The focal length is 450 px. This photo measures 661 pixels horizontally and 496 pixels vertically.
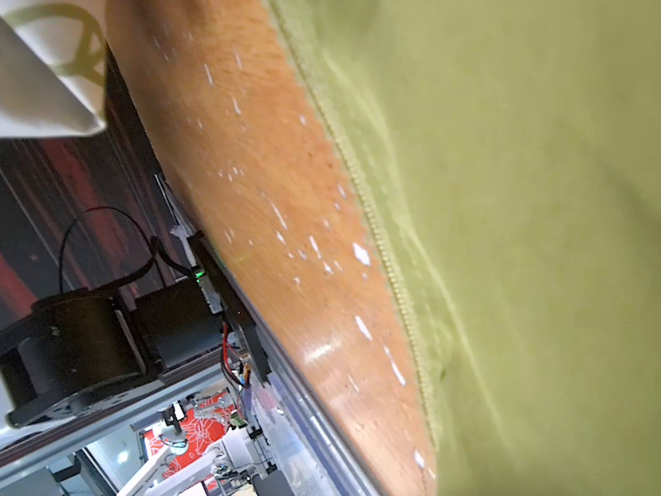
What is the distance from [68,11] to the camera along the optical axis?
0.466 feet

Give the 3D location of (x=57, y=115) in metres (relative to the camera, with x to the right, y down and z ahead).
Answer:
(-0.072, -0.034, 0.159)

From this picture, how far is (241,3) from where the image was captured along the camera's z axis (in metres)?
0.125

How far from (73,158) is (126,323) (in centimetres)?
33.5

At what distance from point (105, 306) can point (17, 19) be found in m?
0.320

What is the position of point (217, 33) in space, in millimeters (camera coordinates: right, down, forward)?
(-31, -60, 157)

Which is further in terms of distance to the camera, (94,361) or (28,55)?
(94,361)

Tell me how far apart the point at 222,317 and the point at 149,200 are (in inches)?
13.85

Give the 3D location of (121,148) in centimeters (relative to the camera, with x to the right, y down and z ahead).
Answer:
(-25.3, -11.8, 70.1)

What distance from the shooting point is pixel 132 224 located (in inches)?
28.91

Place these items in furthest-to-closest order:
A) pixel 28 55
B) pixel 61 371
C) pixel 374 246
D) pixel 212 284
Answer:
pixel 212 284 > pixel 61 371 > pixel 28 55 > pixel 374 246

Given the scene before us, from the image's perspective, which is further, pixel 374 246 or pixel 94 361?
pixel 94 361

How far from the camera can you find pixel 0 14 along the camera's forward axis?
0.462ft

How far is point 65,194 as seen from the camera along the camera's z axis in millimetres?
695

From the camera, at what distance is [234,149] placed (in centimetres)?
20.0

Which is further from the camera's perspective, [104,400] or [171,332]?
[171,332]

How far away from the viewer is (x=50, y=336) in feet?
1.306

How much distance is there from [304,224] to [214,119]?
8.6 cm

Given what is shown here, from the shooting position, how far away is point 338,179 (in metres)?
0.107

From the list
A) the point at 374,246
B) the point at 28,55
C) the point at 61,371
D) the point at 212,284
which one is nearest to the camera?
the point at 374,246

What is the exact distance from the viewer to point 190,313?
17.22 inches

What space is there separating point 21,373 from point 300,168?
1.155 ft

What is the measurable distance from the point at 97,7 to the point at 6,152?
0.595 meters
